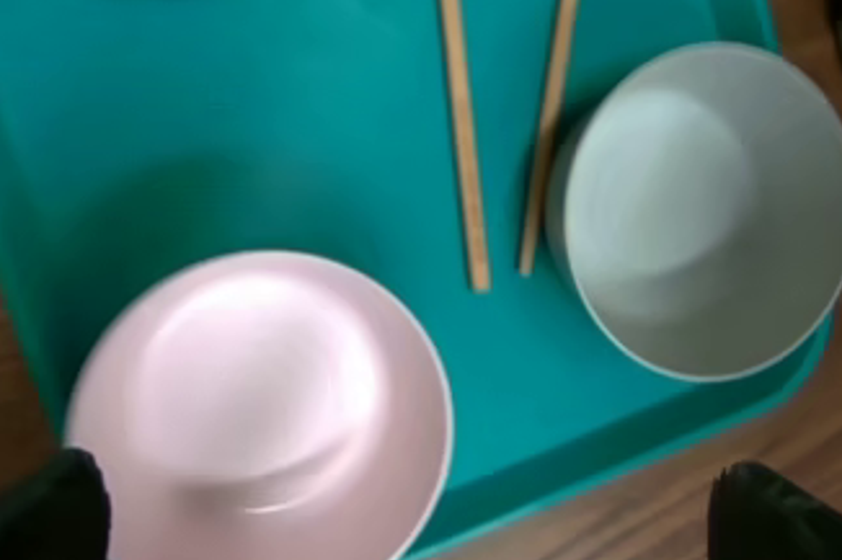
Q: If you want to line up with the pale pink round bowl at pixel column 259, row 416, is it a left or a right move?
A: left
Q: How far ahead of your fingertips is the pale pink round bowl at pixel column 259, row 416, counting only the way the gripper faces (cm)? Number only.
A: 17
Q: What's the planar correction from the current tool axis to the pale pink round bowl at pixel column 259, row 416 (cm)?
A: left 6, down 13
